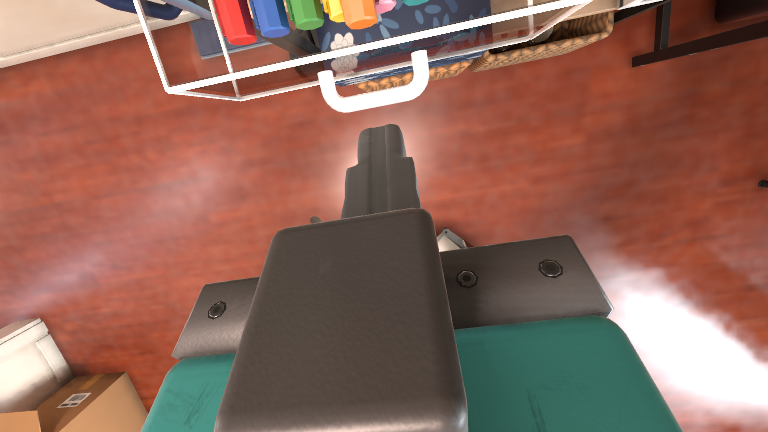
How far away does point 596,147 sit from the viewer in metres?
1.026

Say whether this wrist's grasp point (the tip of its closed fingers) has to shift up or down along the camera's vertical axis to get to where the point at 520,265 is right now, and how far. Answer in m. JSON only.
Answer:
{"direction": "down", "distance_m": 0.044}

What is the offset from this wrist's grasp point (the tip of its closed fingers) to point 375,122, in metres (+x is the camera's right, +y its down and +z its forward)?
(-0.029, -0.288, 0.899)

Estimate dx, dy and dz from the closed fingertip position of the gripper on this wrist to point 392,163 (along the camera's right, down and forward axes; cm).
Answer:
(0.3, 1.2, -3.5)

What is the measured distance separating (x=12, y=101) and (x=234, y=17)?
5.322 feet

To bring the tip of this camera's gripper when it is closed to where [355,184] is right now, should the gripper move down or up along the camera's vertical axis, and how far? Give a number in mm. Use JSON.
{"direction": "down", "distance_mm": 21}

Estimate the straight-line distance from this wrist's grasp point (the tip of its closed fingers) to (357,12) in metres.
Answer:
0.072

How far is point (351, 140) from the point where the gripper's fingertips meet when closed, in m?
0.959

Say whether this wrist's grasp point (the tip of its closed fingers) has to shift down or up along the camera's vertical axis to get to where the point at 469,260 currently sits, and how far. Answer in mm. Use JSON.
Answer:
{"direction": "down", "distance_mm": 43}

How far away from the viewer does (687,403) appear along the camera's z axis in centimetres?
130.5

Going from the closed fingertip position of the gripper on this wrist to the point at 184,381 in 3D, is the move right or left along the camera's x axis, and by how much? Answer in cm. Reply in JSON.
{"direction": "left", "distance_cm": 4.2}

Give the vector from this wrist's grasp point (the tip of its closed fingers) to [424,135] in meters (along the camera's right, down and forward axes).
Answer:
(0.139, -0.243, 0.900)

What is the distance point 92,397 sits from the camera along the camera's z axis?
1353 millimetres

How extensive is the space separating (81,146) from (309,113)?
2.928 feet

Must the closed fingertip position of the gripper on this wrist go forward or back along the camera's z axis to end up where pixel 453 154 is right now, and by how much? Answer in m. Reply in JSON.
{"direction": "forward", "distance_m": 0.912}

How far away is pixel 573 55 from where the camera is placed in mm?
951

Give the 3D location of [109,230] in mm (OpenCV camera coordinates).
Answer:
(-1123, 59, 1259)

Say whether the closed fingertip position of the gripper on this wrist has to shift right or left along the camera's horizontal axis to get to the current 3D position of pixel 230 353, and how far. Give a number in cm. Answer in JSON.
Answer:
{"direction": "left", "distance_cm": 3.4}

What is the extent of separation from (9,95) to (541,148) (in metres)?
1.910

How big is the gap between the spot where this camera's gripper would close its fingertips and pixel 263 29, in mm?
102
